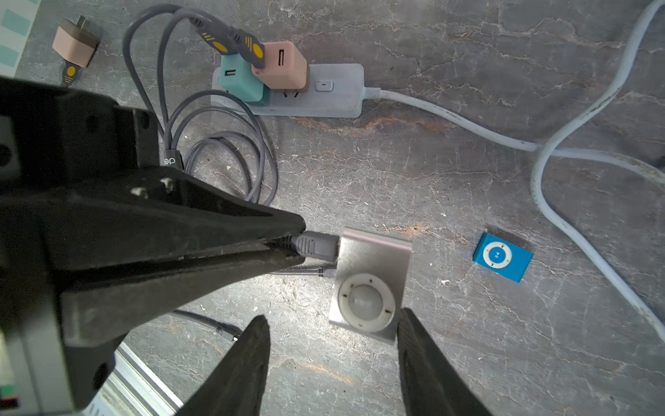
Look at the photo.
### Which sideways nudge to the white power strip is the risky one with the blue player nearby, left or right from the camera's view?
Right

### If you cropped inward from the right edge of this photo, which would be cut off first, the blue player or the white power strip?
The blue player

